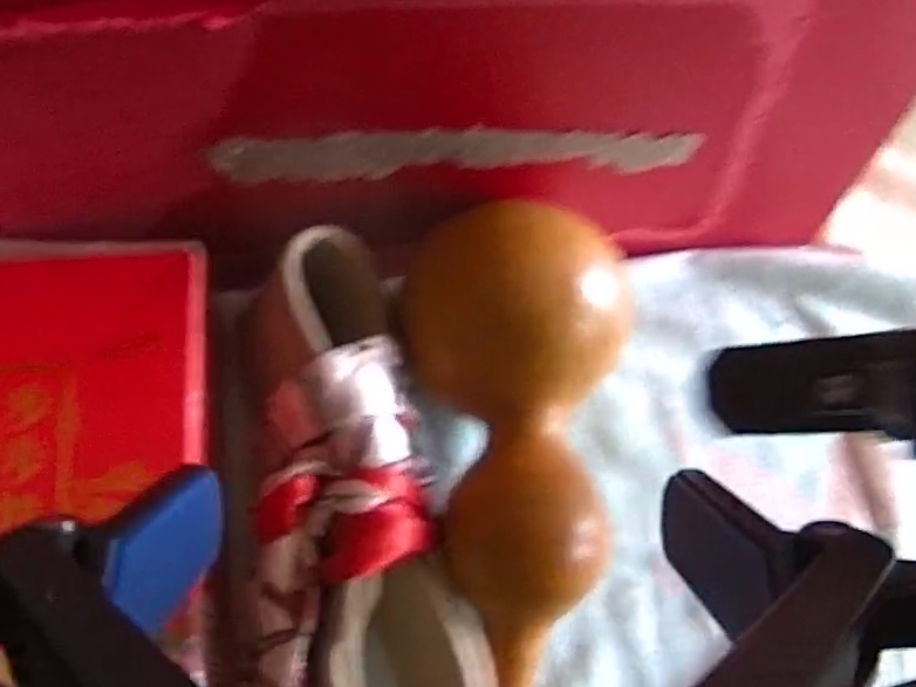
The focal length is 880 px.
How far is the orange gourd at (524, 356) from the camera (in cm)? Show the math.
Actual span ~ 9.6 cm
Endpoints: (496, 203), (572, 611)
Span in the image = sqrt((572 - 496)**2 + (611 - 203)**2) = 415 px
Distance = focal length * actual span / span in the image = 880 * 9.6 / 415 = 20.4 cm
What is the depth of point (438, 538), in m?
0.188
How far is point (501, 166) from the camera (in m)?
0.210
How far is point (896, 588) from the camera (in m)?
0.083
